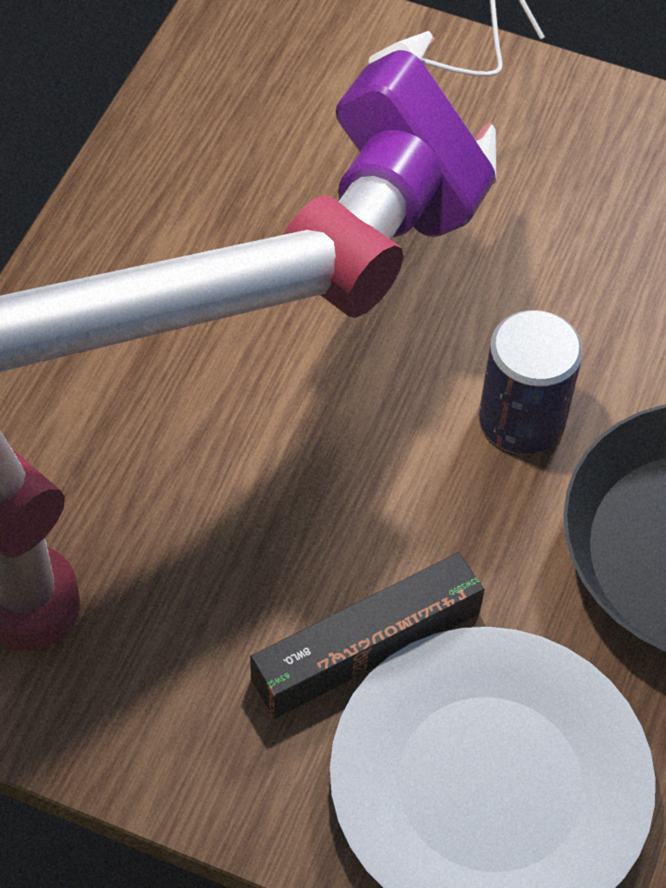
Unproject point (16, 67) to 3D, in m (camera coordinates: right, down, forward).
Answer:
(-0.485, -0.578, 2.770)

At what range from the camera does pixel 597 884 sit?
129.6cm

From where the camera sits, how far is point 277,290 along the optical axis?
122.1cm

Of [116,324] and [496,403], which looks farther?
[496,403]

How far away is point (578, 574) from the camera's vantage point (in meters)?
1.402

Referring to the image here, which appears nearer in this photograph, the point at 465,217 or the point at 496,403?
the point at 465,217

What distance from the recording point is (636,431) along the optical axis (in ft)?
4.886

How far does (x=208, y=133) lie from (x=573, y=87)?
356 millimetres

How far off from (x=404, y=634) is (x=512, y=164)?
52.0cm

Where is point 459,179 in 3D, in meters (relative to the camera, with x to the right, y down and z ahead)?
(0.095, -0.200, 1.359)

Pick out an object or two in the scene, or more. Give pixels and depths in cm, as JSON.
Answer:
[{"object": "can", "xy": [530, 381], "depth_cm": 142.3}]

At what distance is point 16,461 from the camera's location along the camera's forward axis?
1236mm

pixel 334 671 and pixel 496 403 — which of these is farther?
pixel 496 403

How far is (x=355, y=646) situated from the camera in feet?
4.485

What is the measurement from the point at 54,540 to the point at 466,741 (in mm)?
369

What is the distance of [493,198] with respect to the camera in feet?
5.457

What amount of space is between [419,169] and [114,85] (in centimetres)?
153.0

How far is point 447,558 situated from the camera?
1.410 meters
